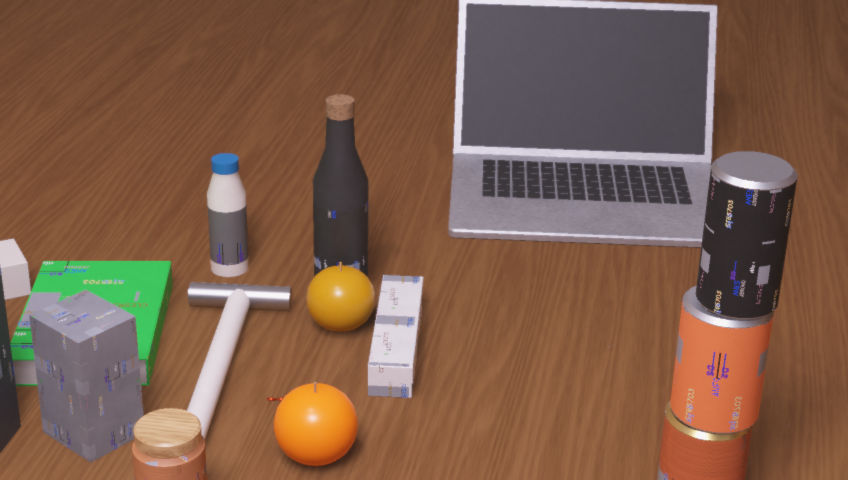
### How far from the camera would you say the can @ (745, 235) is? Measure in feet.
3.7 feet

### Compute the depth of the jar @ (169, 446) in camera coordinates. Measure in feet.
3.9 feet

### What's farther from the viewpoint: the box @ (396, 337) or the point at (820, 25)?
The point at (820, 25)

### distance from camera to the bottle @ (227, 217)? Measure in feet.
5.3 feet

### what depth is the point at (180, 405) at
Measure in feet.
4.7 feet

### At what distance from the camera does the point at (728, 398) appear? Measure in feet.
3.9 feet

